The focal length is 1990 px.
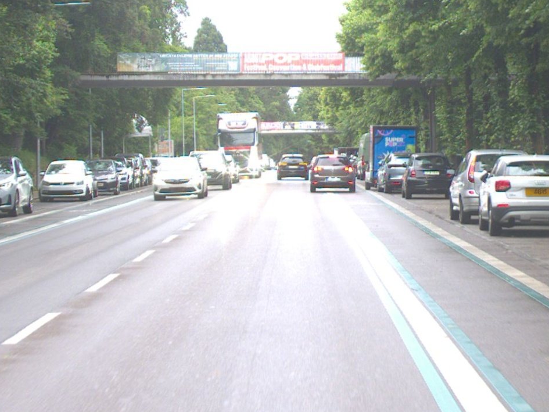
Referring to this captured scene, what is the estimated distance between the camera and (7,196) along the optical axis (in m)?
54.1

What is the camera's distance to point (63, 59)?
76.1 m

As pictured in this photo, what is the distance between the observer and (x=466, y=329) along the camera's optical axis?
17.1 meters

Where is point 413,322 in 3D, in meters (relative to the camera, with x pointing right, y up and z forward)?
(1.23, -1.03, 17.70)

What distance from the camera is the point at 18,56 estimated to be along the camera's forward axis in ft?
203

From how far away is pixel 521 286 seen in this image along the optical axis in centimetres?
2218

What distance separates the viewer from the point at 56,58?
75.5 meters

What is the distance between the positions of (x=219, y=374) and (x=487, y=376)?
1812mm

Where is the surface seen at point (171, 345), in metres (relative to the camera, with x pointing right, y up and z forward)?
(-0.80, -1.08, 15.49)

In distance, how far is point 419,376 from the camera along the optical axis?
13.5m

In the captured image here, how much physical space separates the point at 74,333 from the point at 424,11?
2005 inches

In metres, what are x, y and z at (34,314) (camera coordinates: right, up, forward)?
(-2.21, -1.00, 18.45)

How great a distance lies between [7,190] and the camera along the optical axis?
178 ft

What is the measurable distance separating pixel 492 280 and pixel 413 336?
23.9ft

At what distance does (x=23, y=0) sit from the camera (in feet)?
204
